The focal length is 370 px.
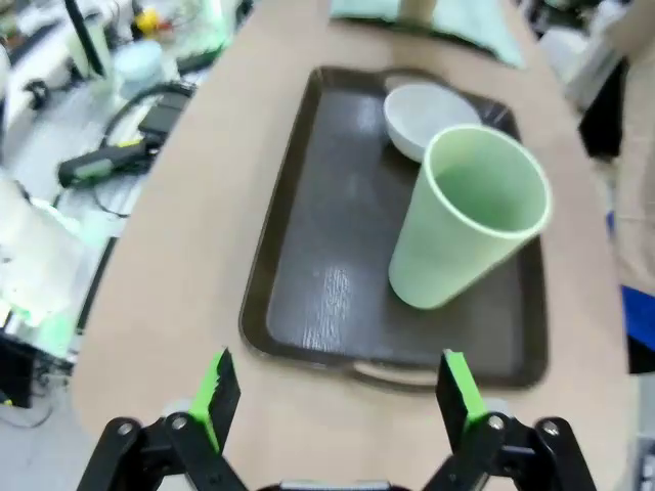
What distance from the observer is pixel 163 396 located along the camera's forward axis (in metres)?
0.288

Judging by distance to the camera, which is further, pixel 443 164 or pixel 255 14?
pixel 255 14

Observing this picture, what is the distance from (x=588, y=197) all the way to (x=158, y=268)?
0.556 meters

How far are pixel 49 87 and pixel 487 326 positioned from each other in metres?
0.967

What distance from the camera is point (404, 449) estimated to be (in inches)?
11.16

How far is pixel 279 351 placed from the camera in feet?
0.990

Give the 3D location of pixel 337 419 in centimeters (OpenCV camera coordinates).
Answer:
(0.4, 14.0, 29.2)

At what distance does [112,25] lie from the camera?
720 mm

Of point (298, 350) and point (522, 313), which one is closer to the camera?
point (298, 350)

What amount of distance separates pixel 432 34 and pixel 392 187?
0.390 metres

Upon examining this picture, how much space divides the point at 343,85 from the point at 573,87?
219.5 centimetres

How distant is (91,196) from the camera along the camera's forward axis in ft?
1.780

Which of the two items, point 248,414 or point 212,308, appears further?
point 212,308

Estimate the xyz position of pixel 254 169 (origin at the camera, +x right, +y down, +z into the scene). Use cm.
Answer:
(-8.9, -9.6, 40.8)

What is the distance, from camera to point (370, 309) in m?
0.336

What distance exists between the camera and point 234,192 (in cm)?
39.2

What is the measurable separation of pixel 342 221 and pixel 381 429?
0.204 metres

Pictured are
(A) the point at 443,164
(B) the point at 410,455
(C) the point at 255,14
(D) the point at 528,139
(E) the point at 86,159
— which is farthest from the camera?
(C) the point at 255,14

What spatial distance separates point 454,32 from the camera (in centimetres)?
56.5

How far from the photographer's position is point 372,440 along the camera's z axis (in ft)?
0.938

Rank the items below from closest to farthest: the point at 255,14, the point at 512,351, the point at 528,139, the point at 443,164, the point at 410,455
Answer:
1. the point at 443,164
2. the point at 410,455
3. the point at 512,351
4. the point at 528,139
5. the point at 255,14

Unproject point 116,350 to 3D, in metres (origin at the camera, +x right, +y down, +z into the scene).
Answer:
(-0.204, 0.091, 0.302)

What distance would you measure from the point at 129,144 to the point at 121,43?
42.0 cm
